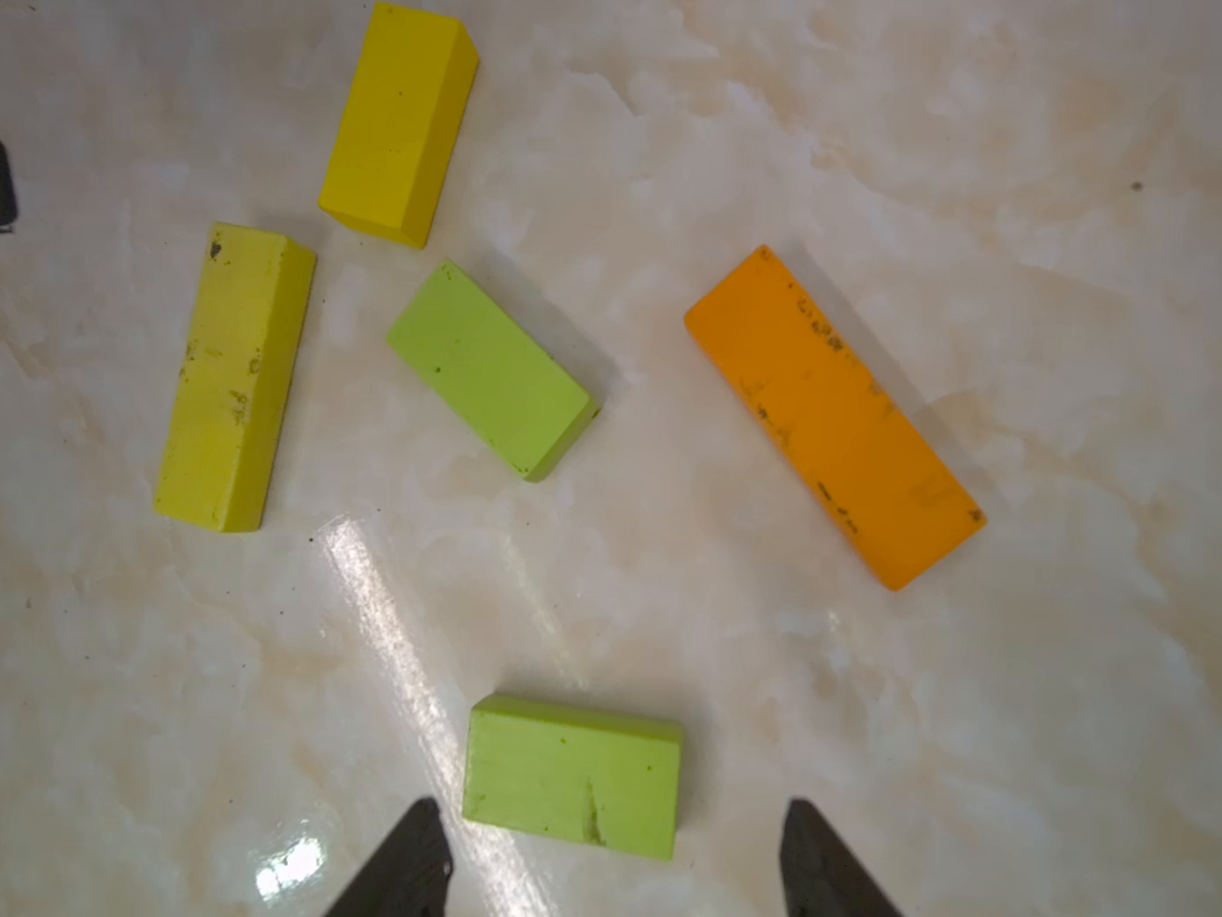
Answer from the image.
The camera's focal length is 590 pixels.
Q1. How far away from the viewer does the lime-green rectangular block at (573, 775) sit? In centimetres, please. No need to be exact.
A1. 16

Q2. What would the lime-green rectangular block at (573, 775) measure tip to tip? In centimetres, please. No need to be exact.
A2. 6

